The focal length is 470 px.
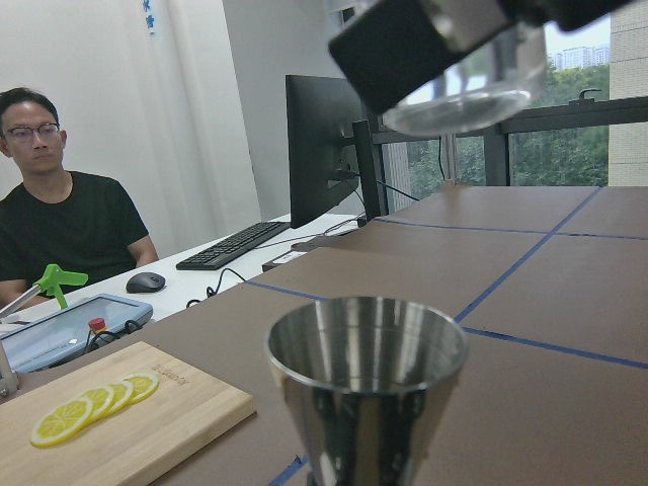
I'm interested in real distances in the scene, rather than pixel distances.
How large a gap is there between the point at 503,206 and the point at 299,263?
527 mm

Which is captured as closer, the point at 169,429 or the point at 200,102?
the point at 169,429

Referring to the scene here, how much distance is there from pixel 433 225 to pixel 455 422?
660 millimetres

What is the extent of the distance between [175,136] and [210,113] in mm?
245

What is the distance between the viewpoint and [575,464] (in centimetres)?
34.4

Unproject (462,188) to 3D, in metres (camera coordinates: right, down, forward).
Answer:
(0.395, -0.163, 1.353)

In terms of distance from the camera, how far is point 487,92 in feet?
0.473

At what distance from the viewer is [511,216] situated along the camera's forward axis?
1.007 meters

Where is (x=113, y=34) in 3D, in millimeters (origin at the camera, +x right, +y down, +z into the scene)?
(-1122, -1123, 2501)

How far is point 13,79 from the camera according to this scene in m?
2.189

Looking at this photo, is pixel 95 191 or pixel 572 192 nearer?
pixel 572 192

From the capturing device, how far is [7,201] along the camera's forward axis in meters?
1.503

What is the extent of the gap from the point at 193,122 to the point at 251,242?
1411 millimetres

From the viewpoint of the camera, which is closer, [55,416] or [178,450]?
[178,450]

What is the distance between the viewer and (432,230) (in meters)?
0.991

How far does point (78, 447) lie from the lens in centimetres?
41.9

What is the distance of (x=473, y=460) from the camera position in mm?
362

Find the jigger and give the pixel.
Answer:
(366, 382)
